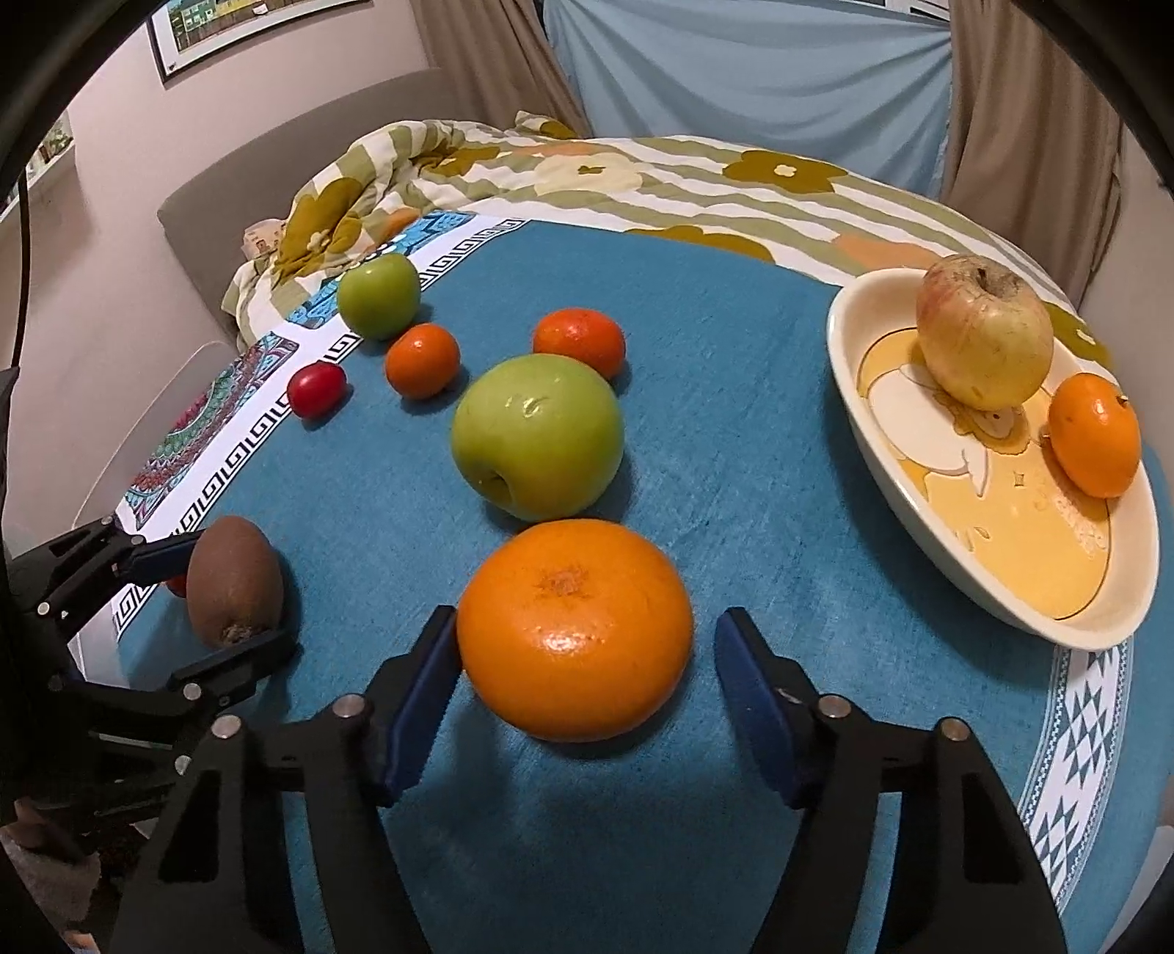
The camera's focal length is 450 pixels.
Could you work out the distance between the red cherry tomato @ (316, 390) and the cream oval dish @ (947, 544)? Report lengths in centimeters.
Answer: Around 26.7 centimeters.
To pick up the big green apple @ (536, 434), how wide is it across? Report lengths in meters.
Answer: 0.052 meters wide.
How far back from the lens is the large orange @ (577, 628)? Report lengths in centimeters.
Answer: About 8.7 centimeters from the camera.
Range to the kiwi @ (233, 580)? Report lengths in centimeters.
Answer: Around 12.2 centimeters.
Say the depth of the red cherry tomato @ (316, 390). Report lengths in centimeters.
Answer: I'd estimate 19.6 centimeters.
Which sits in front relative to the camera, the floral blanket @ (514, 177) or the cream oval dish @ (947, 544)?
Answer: The cream oval dish, it seems.
